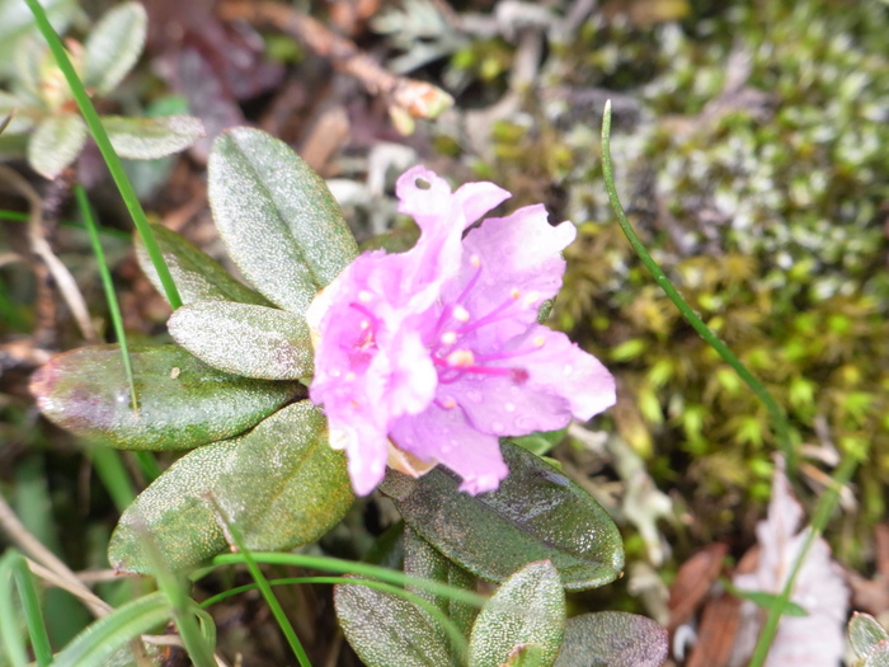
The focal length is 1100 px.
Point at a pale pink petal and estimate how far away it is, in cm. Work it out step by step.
Position in the image: (506, 405)
Edges: (438, 391), (570, 418)
Size in pixels = sqrt((570 - 438)^2 + (418 - 391)^2) = 135 px
Physical size: about 1.1 cm
Depth = focal length * physical size / size in pixels = 1100 * 1.1 / 135 = 9.0 cm
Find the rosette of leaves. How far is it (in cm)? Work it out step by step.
Position in the image: (287, 433)
Edges: (140, 261), (653, 662)
Size in pixels = sqrt((653 - 140)^2 + (662 - 261)^2) = 651 px
Physical size: about 5.4 cm
Depth = focal length * physical size / size in pixels = 1100 * 5.4 / 651 = 9.1 cm
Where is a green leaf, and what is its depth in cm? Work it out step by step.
Position in the image: (158, 391)
Edges: (31, 386), (287, 402)
Size in pixels = sqrt((287 - 31)^2 + (402 - 386)^2) = 256 px
Physical size: about 2.1 cm
Depth = focal length * physical size / size in pixels = 1100 * 2.1 / 256 = 9.0 cm
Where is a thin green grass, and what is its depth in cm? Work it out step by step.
Position in the image: (686, 309)
Edges: (605, 106), (795, 466)
Size in pixels = sqrt((795 - 605)^2 + (466 - 106)^2) = 407 px
Physical size: about 3.6 cm
Depth = focal length * physical size / size in pixels = 1100 * 3.6 / 407 = 9.7 cm
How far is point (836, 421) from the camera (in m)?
0.126
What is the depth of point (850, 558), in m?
0.124
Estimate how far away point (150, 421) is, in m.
0.089
